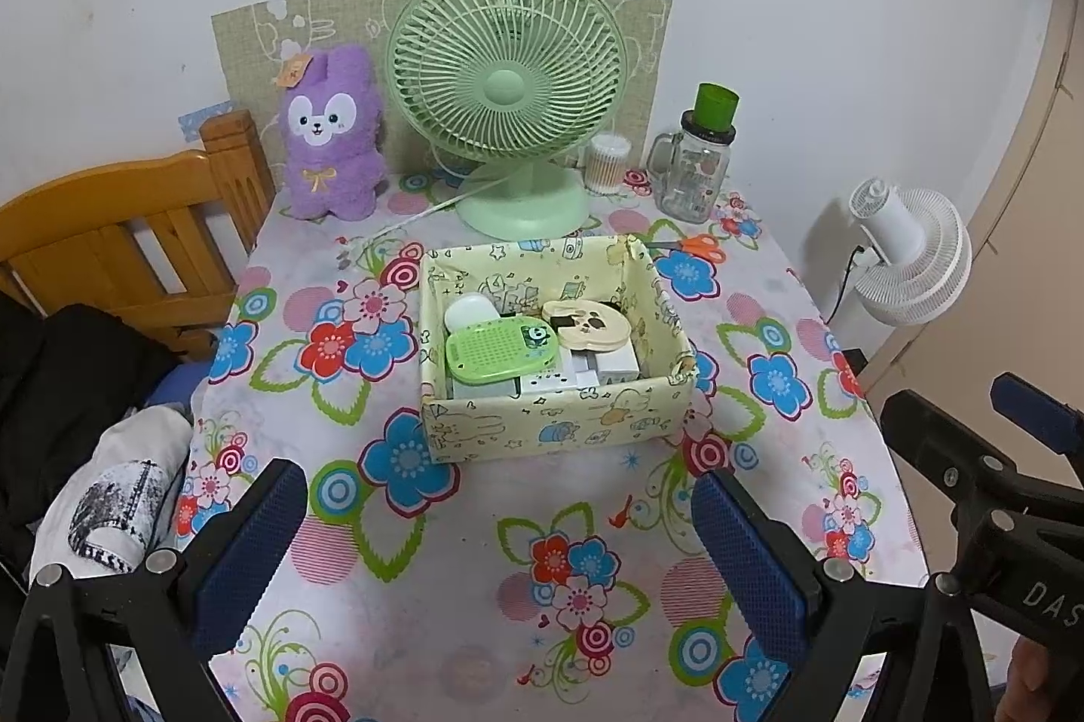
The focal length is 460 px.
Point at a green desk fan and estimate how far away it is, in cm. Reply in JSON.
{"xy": [506, 58], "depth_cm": 33.5}
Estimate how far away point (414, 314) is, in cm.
47.1
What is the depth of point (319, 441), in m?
0.38
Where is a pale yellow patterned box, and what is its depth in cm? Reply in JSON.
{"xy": [522, 276], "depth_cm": 41.2}
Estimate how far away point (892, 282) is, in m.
0.61
